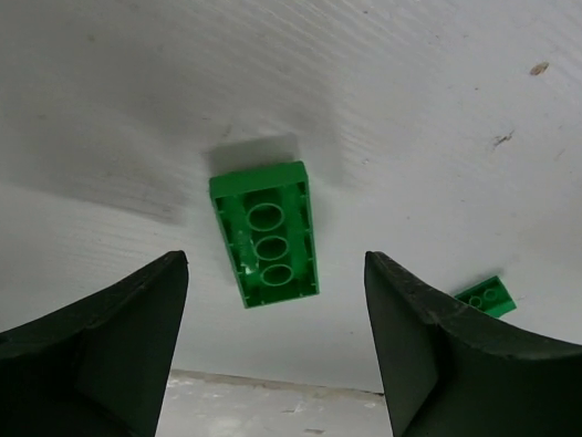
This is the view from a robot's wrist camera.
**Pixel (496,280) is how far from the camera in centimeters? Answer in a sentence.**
It's about 21.8cm away.

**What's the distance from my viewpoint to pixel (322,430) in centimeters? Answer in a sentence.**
Pixel (322,430) sits about 31.6cm away.

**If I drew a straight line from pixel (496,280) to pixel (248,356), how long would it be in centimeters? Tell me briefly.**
Roughly 13.4cm in a straight line.

